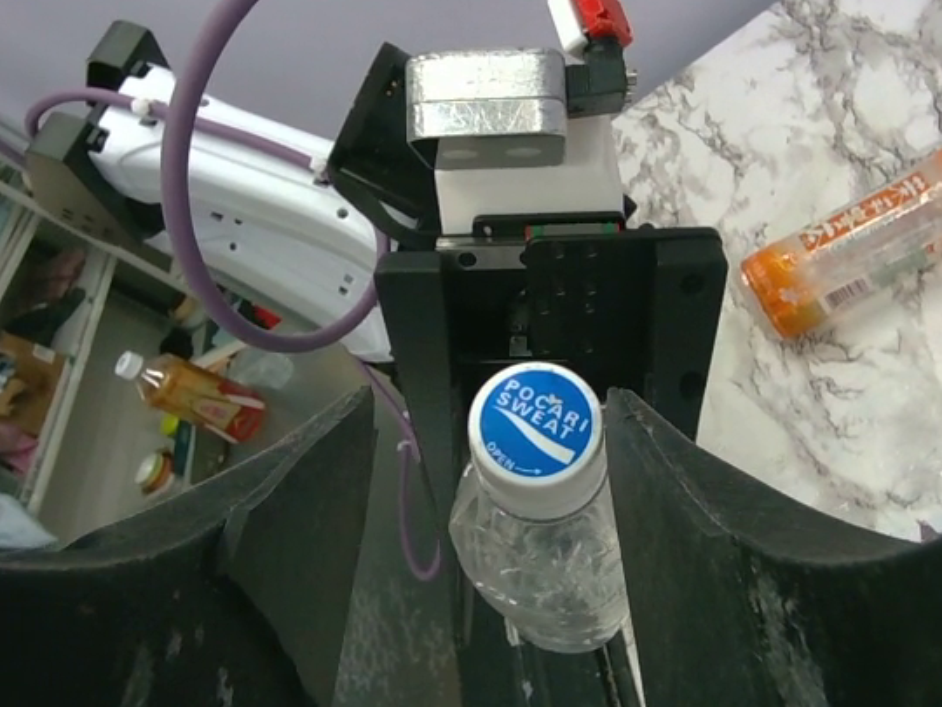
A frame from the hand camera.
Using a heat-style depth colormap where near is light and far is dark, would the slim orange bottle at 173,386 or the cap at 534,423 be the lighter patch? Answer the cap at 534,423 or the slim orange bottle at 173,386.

The cap.

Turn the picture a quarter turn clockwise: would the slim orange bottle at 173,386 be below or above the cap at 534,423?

Above.

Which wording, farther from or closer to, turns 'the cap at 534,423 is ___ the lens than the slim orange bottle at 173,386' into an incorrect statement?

Farther from.

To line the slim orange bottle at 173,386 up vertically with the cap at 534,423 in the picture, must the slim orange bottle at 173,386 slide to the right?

Yes.

